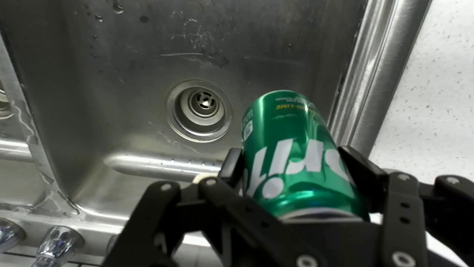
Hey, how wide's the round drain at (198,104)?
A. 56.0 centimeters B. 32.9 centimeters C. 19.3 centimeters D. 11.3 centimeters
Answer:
D.
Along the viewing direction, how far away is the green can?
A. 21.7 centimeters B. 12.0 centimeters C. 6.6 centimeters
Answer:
B.
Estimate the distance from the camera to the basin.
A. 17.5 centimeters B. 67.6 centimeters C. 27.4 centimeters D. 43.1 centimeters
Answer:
D.
